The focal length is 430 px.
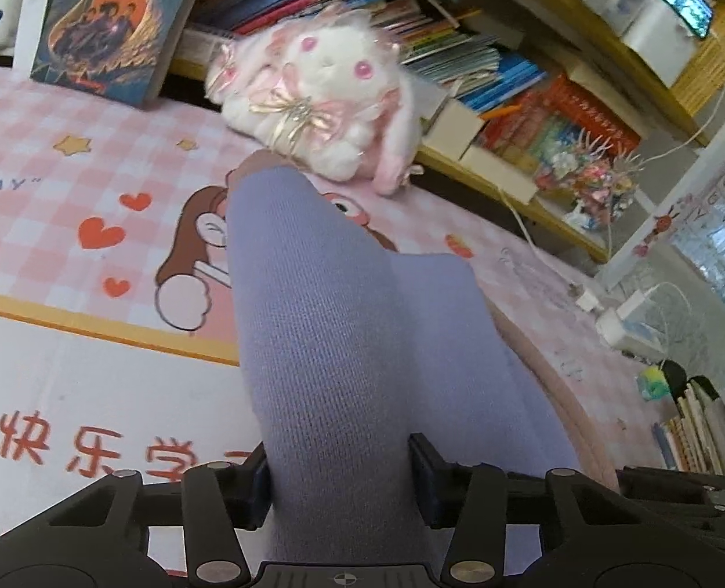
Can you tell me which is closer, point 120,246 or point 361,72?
point 120,246

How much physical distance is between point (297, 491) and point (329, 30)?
41.1 cm

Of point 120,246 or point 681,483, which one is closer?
point 681,483

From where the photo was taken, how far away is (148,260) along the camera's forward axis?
256 millimetres

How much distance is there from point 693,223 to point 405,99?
107.0 centimetres

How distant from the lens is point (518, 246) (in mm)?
579

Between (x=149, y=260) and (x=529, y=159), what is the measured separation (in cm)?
56.9

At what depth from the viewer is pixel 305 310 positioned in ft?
0.444

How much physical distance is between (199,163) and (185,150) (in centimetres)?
2.5

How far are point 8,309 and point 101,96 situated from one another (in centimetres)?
30.3

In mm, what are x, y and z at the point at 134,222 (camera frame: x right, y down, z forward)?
(-160, -54, 274)

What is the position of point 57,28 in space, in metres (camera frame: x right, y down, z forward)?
(-0.326, -0.307, 0.320)

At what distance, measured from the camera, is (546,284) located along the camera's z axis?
1.773 feet

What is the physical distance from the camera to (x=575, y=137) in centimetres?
58.4

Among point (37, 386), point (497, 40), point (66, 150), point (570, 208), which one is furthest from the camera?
point (570, 208)

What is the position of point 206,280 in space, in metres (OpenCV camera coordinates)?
(-0.100, -0.010, 0.268)

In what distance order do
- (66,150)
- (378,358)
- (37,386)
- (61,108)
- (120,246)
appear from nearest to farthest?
(378,358), (37,386), (120,246), (66,150), (61,108)

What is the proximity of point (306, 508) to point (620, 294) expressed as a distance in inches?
29.46

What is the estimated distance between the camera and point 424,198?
528mm

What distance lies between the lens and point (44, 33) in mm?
319

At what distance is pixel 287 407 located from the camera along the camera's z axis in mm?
119

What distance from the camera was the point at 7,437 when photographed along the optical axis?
14.0 cm

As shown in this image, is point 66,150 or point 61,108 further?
point 61,108
